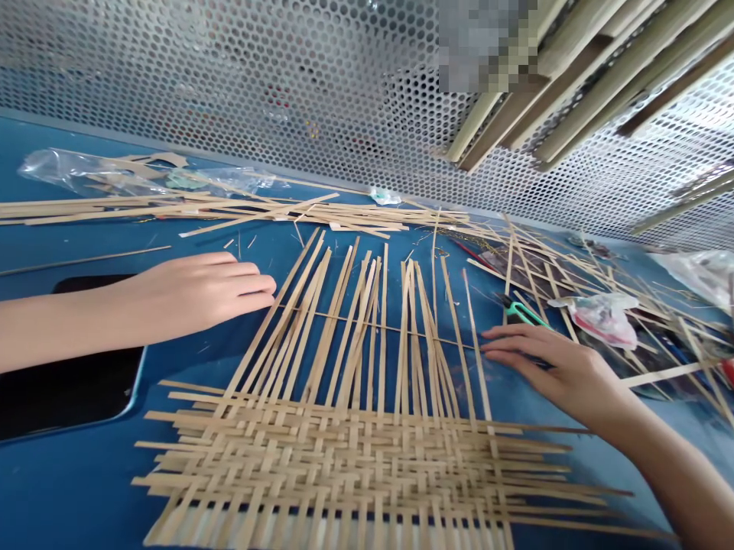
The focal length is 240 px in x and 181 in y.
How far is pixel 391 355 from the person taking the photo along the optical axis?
0.754ft

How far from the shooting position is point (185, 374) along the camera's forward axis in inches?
6.84

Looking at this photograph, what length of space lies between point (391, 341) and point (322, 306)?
84 millimetres

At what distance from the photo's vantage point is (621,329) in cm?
33.5

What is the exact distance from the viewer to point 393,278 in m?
0.31

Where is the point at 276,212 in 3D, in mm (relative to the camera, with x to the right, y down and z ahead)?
(-127, -116, 326)

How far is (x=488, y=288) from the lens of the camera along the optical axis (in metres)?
0.35

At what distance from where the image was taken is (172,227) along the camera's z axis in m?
0.27

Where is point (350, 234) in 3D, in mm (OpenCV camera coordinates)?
(-25, -79, 349)

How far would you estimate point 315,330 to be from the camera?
228 mm

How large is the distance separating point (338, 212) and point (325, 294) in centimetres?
19.1

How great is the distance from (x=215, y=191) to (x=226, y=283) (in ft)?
0.86

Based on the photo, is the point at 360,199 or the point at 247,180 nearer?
the point at 247,180

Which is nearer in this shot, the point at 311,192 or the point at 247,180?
the point at 247,180

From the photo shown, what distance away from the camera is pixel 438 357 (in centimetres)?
24.1

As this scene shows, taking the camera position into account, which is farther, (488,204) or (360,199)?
(488,204)

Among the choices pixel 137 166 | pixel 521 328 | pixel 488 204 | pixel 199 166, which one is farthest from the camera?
pixel 488 204

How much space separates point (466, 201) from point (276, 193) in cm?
35.6

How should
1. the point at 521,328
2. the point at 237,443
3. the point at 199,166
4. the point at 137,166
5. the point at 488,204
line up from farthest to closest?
the point at 488,204 > the point at 199,166 > the point at 137,166 > the point at 521,328 > the point at 237,443

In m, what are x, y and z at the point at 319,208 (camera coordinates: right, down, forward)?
(-0.073, -0.136, 0.364)

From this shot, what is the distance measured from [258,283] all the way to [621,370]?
418 mm

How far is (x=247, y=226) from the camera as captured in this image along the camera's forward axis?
0.995ft

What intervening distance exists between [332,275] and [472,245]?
0.26 m
